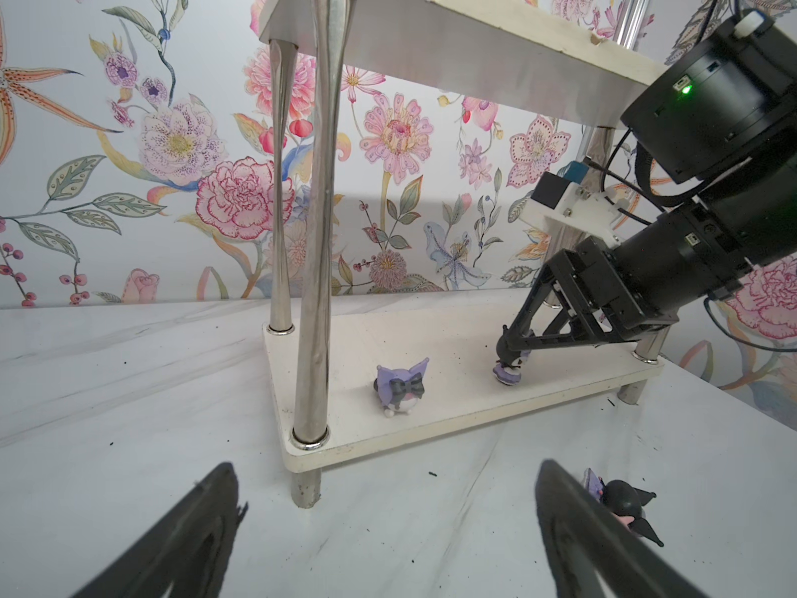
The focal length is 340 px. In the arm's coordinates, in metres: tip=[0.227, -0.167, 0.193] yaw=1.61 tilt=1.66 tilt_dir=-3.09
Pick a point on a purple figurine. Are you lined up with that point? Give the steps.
Purple figurine: at (398, 384)
Where the gripper would land, going straight down: below the picture
Gap right in the picture ≈ 0.023 m
Gap up in the picture ≈ 0.157 m
Picture right, in the arm's axes = (cos(yaw), sin(yaw)) = (cos(1.61), sin(1.61)) = (-0.039, 0.999)
Picture up, in the arm's axes = (-sin(yaw), cos(yaw)) = (-0.999, -0.039)
Move = gap right × picture right + gap up × picture up = 0.023 × (-0.039, 0.999) + 0.157 × (-0.999, -0.039) = (-0.158, 0.017) m
New position = tip + move = (0.227, -0.167) + (-0.158, 0.017) = (0.069, -0.150) m
Distance to move = √((-0.158)² + 0.017²) = 0.159 m
Lined up (within 0.02 m)? 0.159 ≥ 0.02, so no
